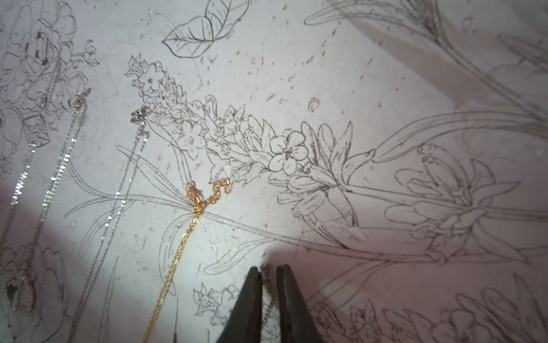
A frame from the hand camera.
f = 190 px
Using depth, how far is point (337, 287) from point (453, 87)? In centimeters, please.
approx. 9.8 centimeters

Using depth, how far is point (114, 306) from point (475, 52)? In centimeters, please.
approx. 24.0 centimeters

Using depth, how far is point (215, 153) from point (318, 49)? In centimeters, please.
approx. 7.8 centimeters

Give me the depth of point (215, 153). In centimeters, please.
approx. 11.5 centimeters

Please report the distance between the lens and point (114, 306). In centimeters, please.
approx. 13.1 centimeters

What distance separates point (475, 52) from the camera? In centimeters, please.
approx. 8.2 centimeters

